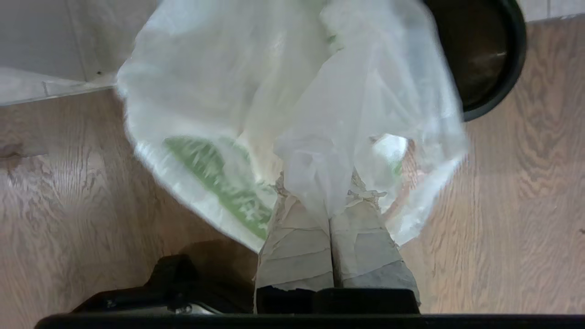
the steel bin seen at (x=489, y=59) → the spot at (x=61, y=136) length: 36.1 in.
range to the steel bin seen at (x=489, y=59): 17.2 in.
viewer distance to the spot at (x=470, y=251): 30.8 in.
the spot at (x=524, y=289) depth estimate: 31.6 in.
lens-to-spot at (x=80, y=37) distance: 26.6 in.
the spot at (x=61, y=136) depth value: 28.4 in.
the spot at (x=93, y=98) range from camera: 27.9 in.
